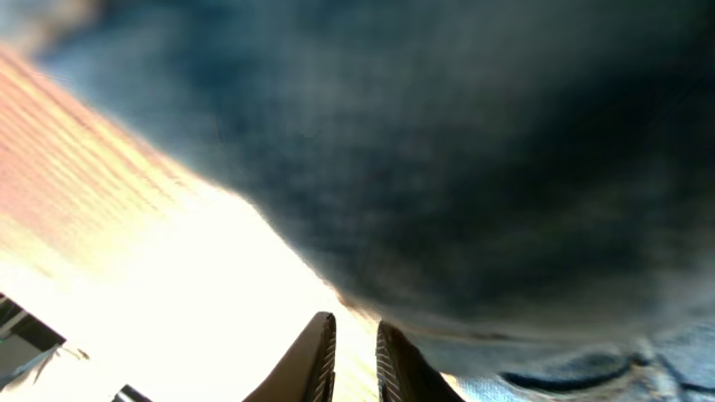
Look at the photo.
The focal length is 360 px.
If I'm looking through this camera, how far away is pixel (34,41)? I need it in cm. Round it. Around 8 cm.
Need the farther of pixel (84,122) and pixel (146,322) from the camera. Pixel (146,322).
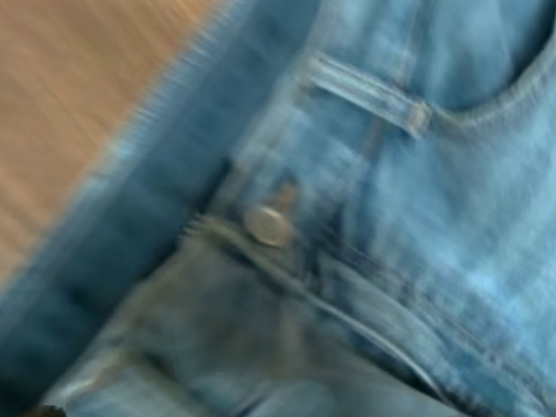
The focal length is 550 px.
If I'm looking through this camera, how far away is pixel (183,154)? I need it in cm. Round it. Around 22 cm.
